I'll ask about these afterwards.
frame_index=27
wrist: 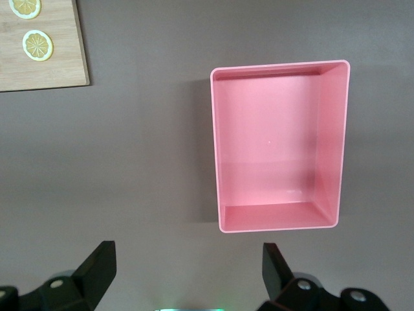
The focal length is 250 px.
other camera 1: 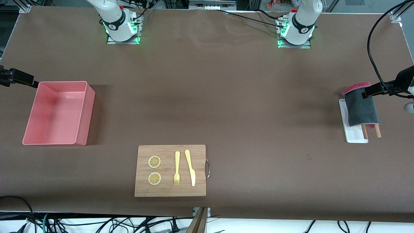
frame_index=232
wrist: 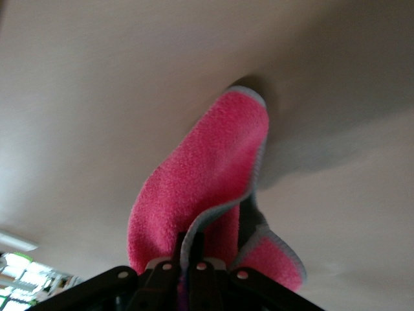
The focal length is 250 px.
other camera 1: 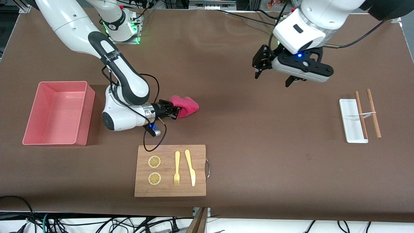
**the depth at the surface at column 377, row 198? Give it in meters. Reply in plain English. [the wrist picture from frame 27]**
Looks like 0.590 meters.

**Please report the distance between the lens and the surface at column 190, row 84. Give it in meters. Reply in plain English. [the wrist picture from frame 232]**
That's 0.179 meters.

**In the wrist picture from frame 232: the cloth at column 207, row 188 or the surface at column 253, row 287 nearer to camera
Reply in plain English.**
Closer: the surface at column 253, row 287

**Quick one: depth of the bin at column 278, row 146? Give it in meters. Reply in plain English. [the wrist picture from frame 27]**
Depth: 0.564 meters.

